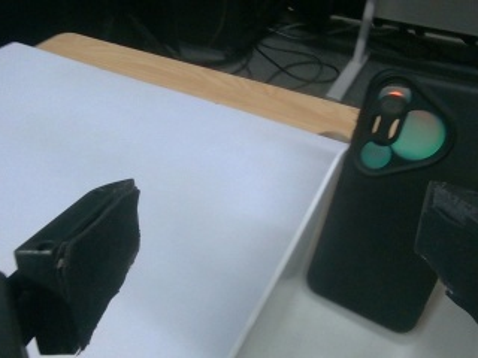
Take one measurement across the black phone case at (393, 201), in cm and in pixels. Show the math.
Real size: about 16.4 cm
Edges: (343, 306), (453, 81)
Size in pixels = sqrt((453 - 343)^2 + (306 - 81)^2) = 250 px
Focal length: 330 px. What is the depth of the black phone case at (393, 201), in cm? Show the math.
Distance = focal length * real size / size in pixels = 330 * 16.4 / 250 = 21.6 cm
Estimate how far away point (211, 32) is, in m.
1.496
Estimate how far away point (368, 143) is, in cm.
20.4
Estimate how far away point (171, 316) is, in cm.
24.1
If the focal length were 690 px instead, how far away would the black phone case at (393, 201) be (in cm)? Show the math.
Distance = focal length * real size / size in pixels = 690 * 16.4 / 250 = 45.3 cm
